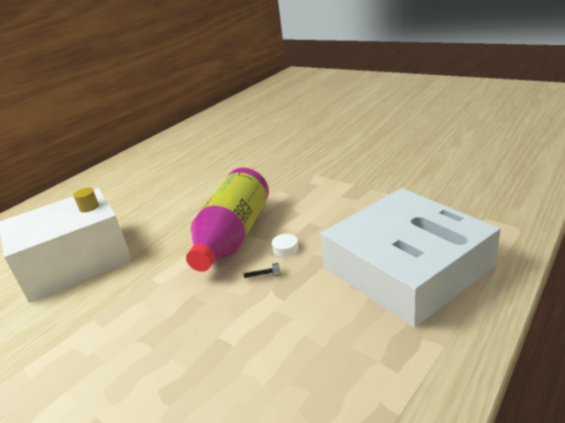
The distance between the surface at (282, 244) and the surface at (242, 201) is 7.5 cm.
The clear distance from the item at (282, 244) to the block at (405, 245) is 4.6 cm.
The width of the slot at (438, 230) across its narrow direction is 1.8 cm.
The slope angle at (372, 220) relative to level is 0°.
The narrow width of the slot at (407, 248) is 1.2 cm.
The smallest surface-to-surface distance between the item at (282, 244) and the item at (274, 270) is 2.5 cm.
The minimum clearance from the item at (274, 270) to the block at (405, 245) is 5.0 cm.
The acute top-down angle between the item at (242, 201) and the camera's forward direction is 20°.
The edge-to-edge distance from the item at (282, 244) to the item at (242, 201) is 3.3 cm.
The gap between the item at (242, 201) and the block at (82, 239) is 8.6 cm.
